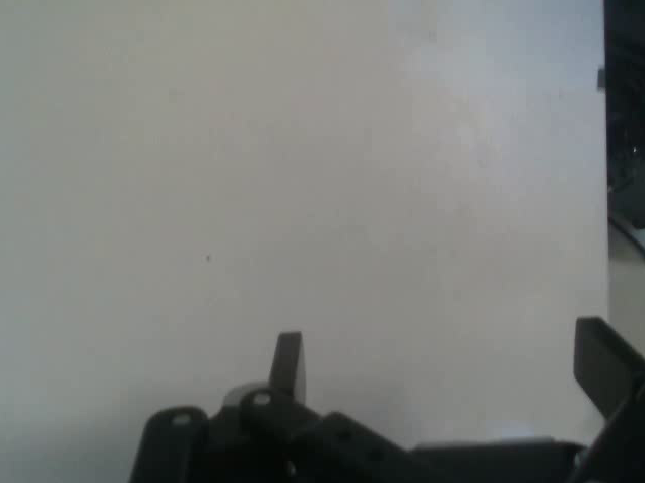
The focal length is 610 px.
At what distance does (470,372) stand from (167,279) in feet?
0.563

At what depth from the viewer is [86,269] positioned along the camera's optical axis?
326 mm

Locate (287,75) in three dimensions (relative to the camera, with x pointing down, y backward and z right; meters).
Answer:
(-0.090, -0.334, -0.019)

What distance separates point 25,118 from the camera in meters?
0.326

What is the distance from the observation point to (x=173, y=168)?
33.0 cm

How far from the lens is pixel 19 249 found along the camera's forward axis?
0.324m

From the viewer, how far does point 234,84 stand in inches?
13.08

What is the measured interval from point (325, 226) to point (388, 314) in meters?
0.059

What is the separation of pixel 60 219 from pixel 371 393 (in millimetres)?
189

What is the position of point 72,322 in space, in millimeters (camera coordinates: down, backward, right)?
(42, -325, -131)

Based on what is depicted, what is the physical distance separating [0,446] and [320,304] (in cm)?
18.1

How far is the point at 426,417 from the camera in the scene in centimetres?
33.4

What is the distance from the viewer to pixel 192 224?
0.329m

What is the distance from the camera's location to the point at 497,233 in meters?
0.338

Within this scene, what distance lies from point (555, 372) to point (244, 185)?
198 mm

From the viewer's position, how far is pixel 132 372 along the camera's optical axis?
0.326m

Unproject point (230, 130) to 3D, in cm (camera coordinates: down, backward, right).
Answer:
(-6.0, -33.2, -5.0)

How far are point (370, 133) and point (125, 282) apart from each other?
0.504 ft
